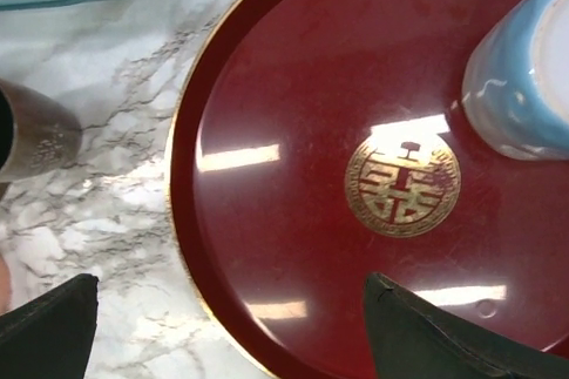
Q1. Tell me how wide the round gold emblem at [401, 180] is. Use cm.
A1. The round gold emblem at [401, 180]: about 7.1 centimeters.

Q2. How far from the camera would you say the round gold emblem at [401, 180] is? Use cm.
A2. It's about 29.3 centimeters away.

Q3. Checking: how far is the round gold emblem at [401, 180] from the red plate at [331, 163]? Use cm.
A3. 4.6 centimeters

Q4. Which object, the red plate at [331, 163] or the mug at [542, 74], has more distance to the camera?
A4. The red plate is the farther one.

